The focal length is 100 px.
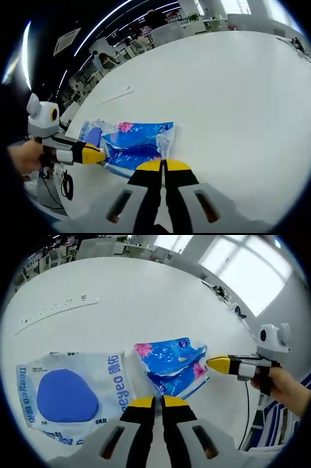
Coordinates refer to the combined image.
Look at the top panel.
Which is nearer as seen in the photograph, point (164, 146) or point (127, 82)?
point (164, 146)

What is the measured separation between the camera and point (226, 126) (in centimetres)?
13.1

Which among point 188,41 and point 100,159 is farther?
point 188,41

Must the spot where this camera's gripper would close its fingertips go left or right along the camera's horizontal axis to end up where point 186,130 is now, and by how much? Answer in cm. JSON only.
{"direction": "right", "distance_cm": 3.0}

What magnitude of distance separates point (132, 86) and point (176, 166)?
34.3 cm

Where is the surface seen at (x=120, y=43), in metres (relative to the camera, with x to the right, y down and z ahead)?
(-1.387, -2.396, 2.687)

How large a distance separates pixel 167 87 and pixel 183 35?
1.213 metres

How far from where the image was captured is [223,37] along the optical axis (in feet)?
1.209

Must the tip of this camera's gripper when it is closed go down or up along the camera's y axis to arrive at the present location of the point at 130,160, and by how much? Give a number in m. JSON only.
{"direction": "down", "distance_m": 0.022}

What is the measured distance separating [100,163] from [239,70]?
0.411m

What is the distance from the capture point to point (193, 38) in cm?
52.4

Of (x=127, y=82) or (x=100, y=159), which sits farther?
(x=127, y=82)

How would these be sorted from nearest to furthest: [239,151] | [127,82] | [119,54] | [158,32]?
1. [239,151]
2. [127,82]
3. [158,32]
4. [119,54]

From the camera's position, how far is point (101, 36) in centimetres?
346.5

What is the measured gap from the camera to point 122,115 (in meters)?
0.268

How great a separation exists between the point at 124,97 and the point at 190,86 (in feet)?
0.758

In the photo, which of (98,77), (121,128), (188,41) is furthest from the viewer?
(98,77)

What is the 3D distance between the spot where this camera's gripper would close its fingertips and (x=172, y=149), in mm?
22

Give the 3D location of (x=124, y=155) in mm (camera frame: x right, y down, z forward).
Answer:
(-63, 74, 158)

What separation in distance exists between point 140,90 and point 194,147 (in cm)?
24.3

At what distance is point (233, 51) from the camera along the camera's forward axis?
243 mm

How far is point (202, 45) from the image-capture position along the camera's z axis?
37.1cm

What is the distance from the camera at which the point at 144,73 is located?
0.392 metres

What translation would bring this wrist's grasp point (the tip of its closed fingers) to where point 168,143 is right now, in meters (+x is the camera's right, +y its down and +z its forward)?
(-0.001, -0.016, 0.002)

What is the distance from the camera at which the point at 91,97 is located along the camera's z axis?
0.654 metres

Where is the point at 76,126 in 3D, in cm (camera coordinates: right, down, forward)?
(-52.3, 7.7, 46.6)

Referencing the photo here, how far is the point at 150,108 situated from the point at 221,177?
19.7cm
